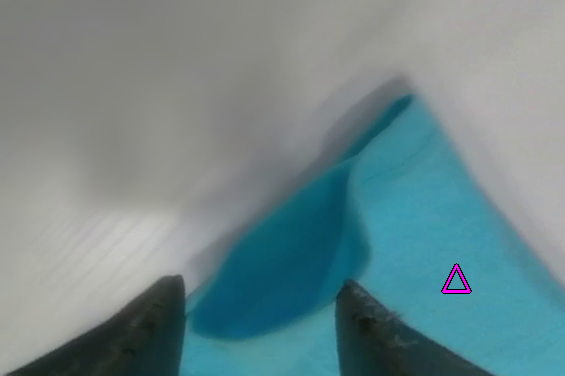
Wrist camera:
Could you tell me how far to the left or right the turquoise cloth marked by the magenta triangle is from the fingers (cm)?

7.0cm to the right

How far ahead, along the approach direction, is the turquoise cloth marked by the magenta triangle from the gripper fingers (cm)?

3.3cm

